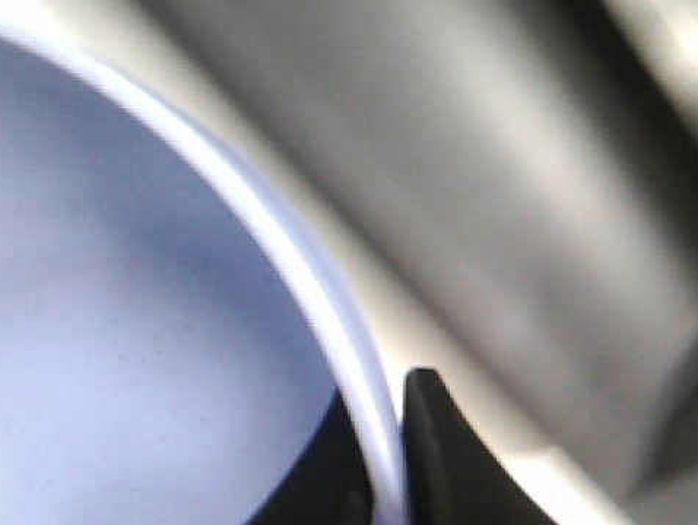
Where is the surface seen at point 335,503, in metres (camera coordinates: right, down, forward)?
(-0.001, 0.026, 0.078)

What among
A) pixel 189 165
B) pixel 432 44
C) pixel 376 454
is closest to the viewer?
pixel 376 454

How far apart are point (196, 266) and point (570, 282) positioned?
0.170 metres

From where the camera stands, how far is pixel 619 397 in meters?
0.281

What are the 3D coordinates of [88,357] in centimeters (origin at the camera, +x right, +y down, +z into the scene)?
(-5.5, 2.0, 15.7)

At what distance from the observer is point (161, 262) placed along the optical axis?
151 millimetres

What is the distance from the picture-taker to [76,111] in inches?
5.49

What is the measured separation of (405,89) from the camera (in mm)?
250

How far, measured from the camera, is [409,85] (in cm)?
25.0

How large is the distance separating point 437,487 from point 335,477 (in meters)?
0.012

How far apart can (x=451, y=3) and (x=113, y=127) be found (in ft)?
0.507

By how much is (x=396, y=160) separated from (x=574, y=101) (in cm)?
7.7

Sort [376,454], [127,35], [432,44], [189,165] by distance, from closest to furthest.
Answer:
[376,454], [189,165], [432,44], [127,35]

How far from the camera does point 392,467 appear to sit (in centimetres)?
9.5

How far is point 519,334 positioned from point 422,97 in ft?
0.315

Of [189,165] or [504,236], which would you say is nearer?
[189,165]

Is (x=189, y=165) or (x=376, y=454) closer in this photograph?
(x=376, y=454)

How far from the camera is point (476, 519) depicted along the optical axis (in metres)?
0.074

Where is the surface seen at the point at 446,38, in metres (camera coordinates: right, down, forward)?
(0.035, -0.080, 0.252)

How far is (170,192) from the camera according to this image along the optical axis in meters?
0.145

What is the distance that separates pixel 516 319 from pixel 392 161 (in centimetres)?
7.7

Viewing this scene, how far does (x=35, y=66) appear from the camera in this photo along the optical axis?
0.440 feet

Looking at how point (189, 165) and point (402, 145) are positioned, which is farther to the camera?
point (402, 145)
